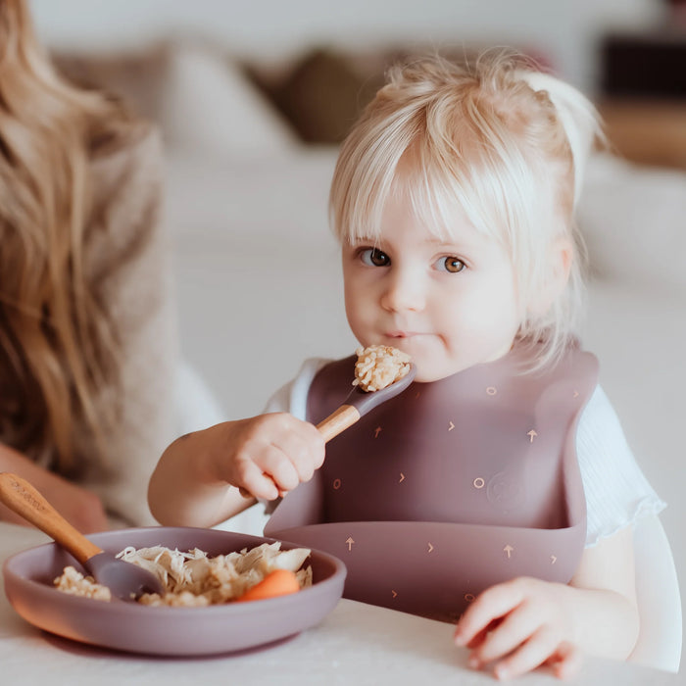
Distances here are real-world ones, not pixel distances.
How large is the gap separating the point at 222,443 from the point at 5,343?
2.21 ft

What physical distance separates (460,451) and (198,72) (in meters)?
2.57

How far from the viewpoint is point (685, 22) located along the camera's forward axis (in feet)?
17.5

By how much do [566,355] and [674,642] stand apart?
0.18 meters

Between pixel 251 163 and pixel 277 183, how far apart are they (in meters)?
0.23

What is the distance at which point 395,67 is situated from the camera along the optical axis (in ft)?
2.43

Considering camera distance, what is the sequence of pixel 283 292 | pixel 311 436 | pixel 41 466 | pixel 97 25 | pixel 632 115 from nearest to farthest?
pixel 311 436, pixel 41 466, pixel 283 292, pixel 97 25, pixel 632 115

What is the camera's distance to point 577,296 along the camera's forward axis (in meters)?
0.69

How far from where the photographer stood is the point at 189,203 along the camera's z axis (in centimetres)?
224

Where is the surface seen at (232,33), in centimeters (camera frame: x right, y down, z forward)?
(-40, -112, 378)

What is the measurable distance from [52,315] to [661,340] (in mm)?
693

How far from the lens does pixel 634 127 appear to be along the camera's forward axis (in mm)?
4637

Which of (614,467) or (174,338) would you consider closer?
(614,467)

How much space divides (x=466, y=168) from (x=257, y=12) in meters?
3.46

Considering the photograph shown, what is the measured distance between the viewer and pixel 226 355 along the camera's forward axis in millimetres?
1478

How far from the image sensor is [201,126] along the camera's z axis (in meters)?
2.96

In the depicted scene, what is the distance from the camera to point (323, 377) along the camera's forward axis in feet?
2.31

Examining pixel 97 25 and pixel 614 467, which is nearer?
pixel 614 467

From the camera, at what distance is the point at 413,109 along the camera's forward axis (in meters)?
0.64

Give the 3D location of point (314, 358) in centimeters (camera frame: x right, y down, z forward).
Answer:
(-2, 1, 74)

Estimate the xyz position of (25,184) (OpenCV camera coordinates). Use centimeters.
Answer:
(-38, -19, 125)

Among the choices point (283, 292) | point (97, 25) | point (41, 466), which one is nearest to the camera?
point (41, 466)

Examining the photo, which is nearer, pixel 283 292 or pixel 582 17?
pixel 283 292
